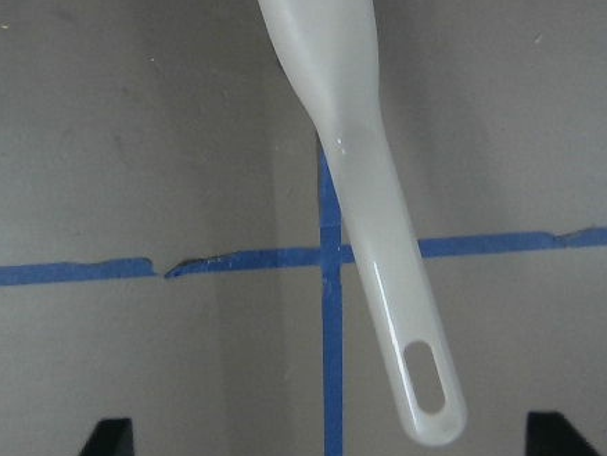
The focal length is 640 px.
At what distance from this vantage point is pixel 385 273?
230mm

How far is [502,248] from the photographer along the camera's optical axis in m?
0.315

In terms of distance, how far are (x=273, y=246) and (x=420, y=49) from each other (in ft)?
0.365

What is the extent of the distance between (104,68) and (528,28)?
18.4 centimetres

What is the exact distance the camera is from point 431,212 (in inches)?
12.00

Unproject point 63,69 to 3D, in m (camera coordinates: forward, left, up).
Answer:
(0.264, 0.101, 0.067)

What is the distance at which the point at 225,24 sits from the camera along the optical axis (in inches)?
10.40

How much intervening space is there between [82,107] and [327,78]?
0.115m

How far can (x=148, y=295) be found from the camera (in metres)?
0.306

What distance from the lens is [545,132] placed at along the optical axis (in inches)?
11.65

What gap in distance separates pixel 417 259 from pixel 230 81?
0.112 m

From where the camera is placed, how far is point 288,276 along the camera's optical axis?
0.310m

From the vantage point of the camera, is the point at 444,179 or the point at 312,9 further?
the point at 444,179

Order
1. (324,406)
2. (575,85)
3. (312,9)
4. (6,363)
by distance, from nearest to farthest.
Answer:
1. (312,9)
2. (575,85)
3. (6,363)
4. (324,406)

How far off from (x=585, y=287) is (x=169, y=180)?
21.2cm

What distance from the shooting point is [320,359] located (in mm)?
329

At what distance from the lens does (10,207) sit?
28.3 centimetres

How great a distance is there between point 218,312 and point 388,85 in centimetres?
13.5

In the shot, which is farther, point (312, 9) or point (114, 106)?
point (114, 106)

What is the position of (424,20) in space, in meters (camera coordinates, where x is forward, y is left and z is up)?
(0.271, -0.052, 0.089)

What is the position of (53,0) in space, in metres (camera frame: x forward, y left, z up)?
(0.254, 0.102, 0.093)

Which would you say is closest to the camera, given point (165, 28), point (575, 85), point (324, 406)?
point (165, 28)

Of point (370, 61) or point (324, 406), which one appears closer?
point (370, 61)
